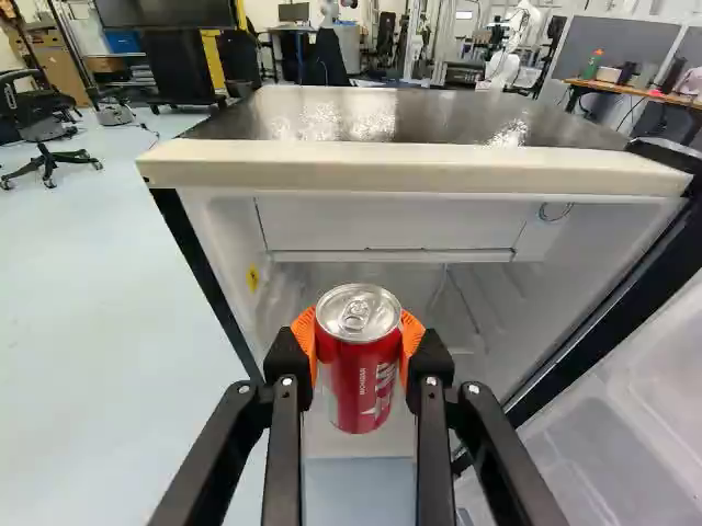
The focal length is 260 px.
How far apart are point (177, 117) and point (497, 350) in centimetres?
474.1

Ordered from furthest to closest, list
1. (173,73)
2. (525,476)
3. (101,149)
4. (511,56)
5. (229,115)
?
(173,73) → (101,149) → (511,56) → (229,115) → (525,476)

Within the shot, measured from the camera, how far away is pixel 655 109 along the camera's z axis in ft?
6.857

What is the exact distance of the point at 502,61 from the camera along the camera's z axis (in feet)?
6.696

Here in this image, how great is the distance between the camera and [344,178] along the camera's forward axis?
0.651 ft

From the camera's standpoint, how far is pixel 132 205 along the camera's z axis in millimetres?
1704

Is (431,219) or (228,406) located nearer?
(228,406)

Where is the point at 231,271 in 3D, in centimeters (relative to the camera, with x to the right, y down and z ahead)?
(-13.6, -0.3, 27.4)

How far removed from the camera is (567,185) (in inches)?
8.19

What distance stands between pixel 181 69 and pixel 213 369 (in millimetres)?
4119

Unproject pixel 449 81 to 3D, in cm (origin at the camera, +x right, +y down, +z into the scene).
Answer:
(172.0, -378.5, 510.4)

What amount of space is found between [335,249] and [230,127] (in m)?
0.172

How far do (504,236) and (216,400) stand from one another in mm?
902

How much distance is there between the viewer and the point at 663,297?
240 millimetres

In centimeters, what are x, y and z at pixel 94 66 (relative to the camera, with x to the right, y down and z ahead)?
(-401.6, -312.8, 372.9)

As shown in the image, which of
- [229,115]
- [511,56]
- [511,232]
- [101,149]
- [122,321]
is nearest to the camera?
[229,115]

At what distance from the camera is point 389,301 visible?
0.596 feet

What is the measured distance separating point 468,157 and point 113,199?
7.842 ft

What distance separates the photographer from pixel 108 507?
23.49 inches

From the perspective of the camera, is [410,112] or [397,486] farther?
[397,486]

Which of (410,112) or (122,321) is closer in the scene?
(410,112)

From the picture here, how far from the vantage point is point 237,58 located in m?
3.661

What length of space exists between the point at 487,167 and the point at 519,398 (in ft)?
1.335
